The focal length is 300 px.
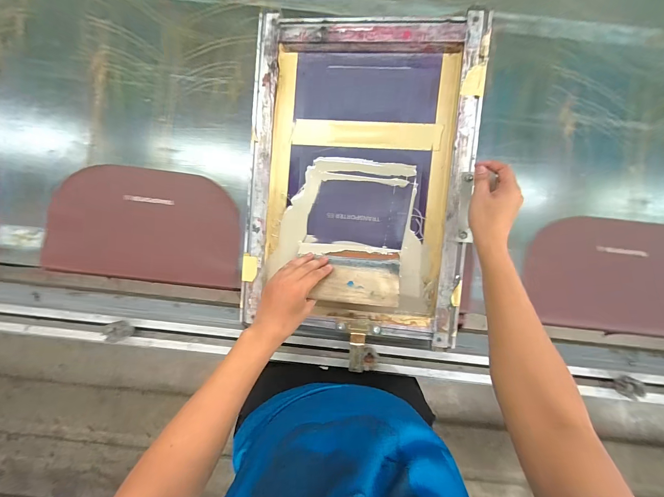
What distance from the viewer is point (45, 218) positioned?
1.976 ft

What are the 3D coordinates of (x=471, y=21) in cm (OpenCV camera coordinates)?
(22.5, -36.6, 48.3)

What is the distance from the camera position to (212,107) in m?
0.610

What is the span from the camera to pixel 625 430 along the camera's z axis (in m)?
1.227

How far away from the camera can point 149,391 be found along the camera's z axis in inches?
53.21

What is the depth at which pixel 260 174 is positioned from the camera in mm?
550

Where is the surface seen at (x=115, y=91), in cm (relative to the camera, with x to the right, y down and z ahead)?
(-43.1, -31.3, 60.3)

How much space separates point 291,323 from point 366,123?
1.212 feet

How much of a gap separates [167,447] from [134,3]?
0.785 m

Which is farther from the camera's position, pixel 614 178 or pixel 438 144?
pixel 614 178

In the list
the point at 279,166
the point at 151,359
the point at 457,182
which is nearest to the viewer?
the point at 457,182

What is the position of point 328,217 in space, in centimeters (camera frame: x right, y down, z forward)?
(-0.6, -5.9, 56.5)

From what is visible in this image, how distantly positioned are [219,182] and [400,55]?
0.414 meters

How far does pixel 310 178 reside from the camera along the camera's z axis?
0.563 meters

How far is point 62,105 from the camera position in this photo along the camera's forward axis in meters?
0.595

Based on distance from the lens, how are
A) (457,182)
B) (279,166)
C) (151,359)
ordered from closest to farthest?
(457,182), (279,166), (151,359)

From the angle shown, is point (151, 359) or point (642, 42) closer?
point (642, 42)

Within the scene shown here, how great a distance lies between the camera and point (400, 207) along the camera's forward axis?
1.782 ft

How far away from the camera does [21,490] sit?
1.222 metres

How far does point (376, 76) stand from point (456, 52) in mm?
137

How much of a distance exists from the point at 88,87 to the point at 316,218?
520 mm

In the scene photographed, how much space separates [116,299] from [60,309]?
0.309 feet

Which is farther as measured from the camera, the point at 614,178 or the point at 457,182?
the point at 614,178
